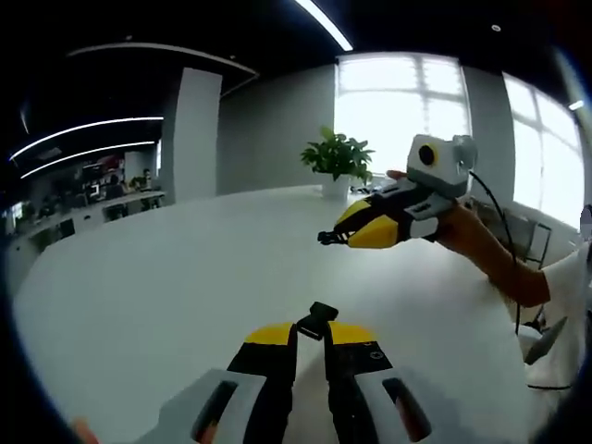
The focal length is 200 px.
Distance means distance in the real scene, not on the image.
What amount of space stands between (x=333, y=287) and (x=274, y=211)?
1.449 ft

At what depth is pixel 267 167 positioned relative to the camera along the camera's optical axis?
2.858 metres

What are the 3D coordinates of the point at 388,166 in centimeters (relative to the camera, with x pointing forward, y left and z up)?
(212.7, -103.6, 81.2)

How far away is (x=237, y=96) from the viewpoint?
9.080ft

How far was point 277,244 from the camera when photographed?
35.5cm

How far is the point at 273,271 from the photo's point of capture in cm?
26.1

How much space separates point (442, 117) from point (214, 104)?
350.5 cm

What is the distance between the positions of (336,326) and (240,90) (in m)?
3.906

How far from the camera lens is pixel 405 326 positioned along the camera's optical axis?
0.156 meters

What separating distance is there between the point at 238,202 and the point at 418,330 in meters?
0.799

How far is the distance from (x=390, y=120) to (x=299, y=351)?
2.562 metres

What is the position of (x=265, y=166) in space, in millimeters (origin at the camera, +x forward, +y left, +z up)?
(2864, 590, 1030)

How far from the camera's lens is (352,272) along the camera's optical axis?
0.263 metres

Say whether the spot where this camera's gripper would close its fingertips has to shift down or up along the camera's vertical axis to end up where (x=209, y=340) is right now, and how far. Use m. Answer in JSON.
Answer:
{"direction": "down", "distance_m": 0.042}

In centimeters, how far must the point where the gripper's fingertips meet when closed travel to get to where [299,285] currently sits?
10.6

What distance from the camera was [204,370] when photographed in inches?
4.11

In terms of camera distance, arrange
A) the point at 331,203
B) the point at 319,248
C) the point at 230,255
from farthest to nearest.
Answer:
the point at 331,203
the point at 319,248
the point at 230,255

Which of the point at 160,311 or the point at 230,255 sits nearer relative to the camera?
the point at 160,311

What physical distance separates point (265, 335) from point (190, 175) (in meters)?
3.280

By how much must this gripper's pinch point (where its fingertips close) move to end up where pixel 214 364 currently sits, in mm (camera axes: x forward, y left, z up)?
(-13, 66, -50)

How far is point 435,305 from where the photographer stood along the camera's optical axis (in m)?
0.179

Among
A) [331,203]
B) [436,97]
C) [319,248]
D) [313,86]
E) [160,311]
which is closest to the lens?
[160,311]

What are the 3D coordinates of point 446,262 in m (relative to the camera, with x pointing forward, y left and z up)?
(0.285, -0.260, -0.054)

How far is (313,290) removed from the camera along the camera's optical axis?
0.220m

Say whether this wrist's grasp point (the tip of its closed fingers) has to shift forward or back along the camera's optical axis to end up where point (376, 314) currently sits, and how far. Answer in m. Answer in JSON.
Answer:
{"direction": "forward", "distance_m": 0.054}

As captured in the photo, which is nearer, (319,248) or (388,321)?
(388,321)

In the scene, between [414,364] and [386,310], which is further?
[386,310]
